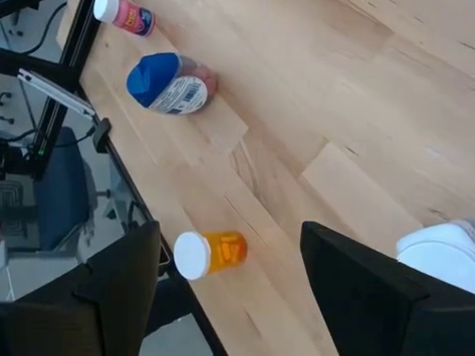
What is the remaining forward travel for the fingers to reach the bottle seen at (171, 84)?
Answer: The bottle seen at (171, 84): 0.26 m.
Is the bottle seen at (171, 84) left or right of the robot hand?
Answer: For the bottle seen at (171, 84), it's left.
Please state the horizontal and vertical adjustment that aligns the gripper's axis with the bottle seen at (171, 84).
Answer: It's 0.04 m to the left and 0.03 m up in the gripper's frame.
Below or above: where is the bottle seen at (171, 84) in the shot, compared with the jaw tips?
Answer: The bottle seen at (171, 84) appears above the jaw tips in the shot.
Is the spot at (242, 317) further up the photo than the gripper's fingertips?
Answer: No.
